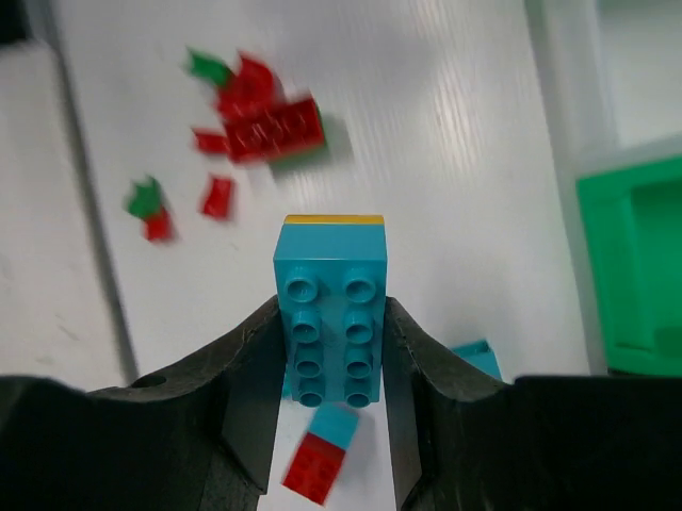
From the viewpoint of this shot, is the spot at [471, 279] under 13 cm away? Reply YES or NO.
NO.
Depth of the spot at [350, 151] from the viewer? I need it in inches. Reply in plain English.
Relative to the camera, the spot at [350, 151] sits at a depth of 12.0 in.
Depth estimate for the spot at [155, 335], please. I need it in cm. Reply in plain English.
The spot at [155, 335] is at a depth of 34.3 cm.
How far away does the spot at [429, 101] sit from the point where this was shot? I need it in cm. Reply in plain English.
From the viewpoint of this photo, the spot at [429, 101] is 29.2 cm away.
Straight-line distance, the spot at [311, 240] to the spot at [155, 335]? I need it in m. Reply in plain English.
Between the spot at [311, 240] and the spot at [155, 335], the distance is 0.277 m.
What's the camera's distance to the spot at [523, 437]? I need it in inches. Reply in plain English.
Relative to the camera, the spot at [523, 437] sits at a depth of 1.3 in.
